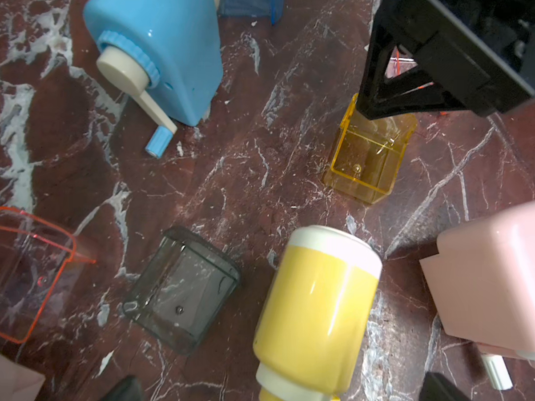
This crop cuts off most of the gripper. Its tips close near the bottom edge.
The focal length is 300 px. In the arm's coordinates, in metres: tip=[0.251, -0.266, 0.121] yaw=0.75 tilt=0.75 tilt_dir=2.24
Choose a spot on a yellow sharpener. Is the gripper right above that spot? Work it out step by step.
Yellow sharpener: at (317, 316)
Spot straight below the gripper: (277, 367)
Error right in the image ~ 0.016 m
Error up in the image ~ 0.019 m
Image right, in the arm's axes = (cos(yaw), sin(yaw)) = (cos(0.75), sin(0.75)) = (0.732, 0.682)
Image up, in the arm's axes = (-sin(yaw), cos(yaw)) = (-0.682, 0.732)
Move = error right * image right + error up * image up = 0.016 * (0.732, 0.682) + 0.019 * (-0.682, 0.732) = (-0.001, 0.025) m
Target = tip + move = (0.251, -0.266) + (-0.001, 0.025) = (0.250, -0.241) m
Length of the move = sqrt((-0.001)**2 + 0.025**2) = 0.025 m
Lined up (within 0.02 m)? 0.025 >= 0.02, so no
